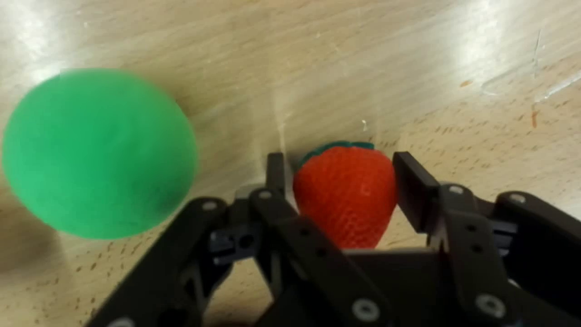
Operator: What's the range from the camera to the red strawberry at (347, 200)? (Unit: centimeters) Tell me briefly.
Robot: The depth of the red strawberry at (347, 200) is 13.2cm.
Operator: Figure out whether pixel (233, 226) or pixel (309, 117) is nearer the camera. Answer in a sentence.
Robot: When pixel (309, 117) and pixel (233, 226) are compared by distance to the camera, the closer is pixel (233, 226).
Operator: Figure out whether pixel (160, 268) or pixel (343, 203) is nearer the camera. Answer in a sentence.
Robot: Comparing pixel (343, 203) and pixel (160, 268), the smaller distance from the camera belongs to pixel (160, 268).
